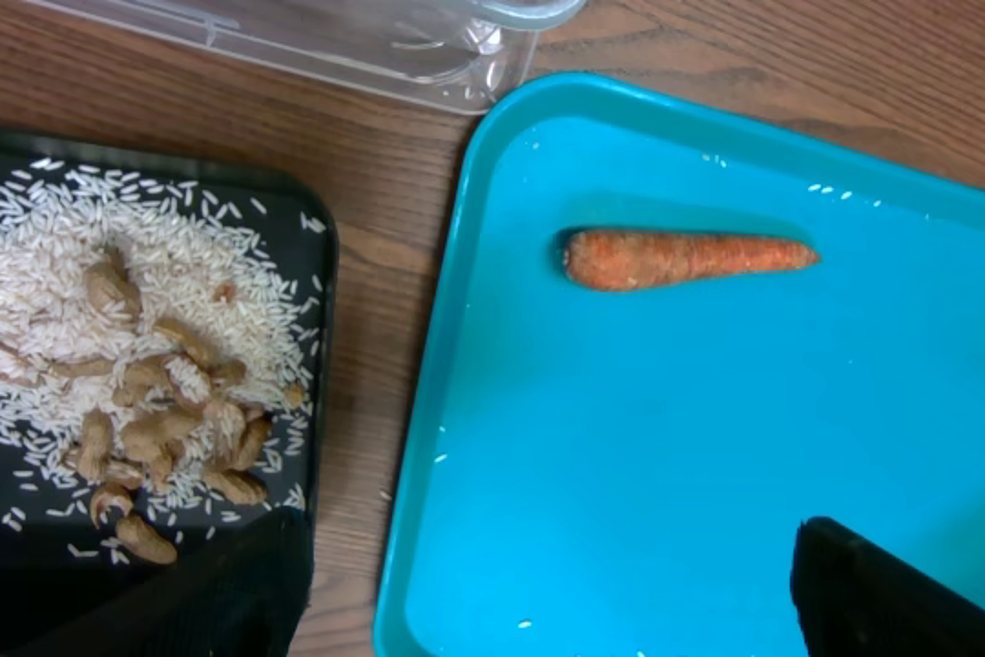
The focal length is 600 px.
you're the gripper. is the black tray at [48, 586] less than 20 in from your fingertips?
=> Yes
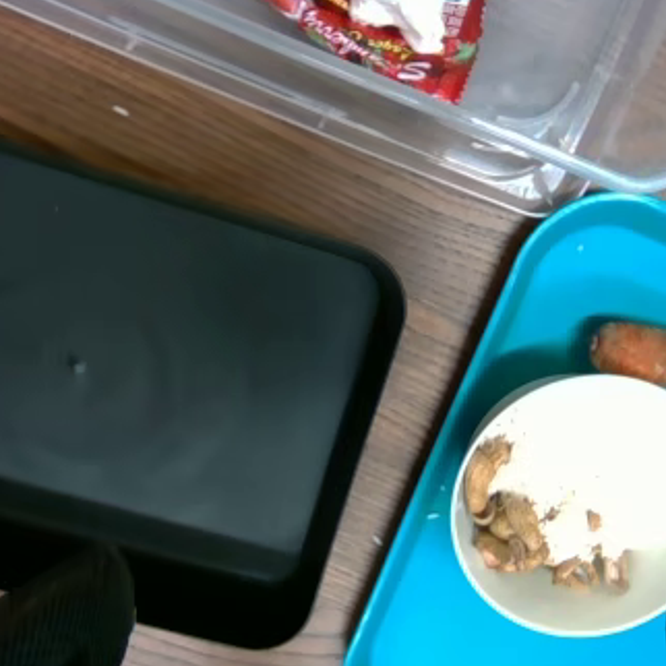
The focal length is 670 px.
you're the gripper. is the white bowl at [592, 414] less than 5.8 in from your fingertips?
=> No
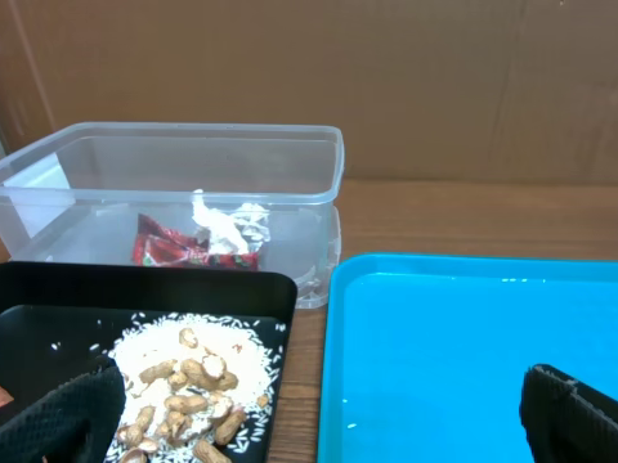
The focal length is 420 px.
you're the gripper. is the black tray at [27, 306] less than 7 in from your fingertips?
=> No
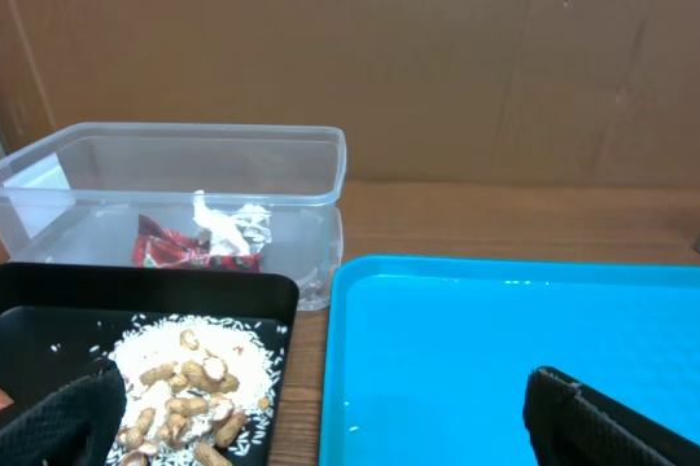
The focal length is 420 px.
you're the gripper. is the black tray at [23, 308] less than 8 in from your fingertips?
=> No
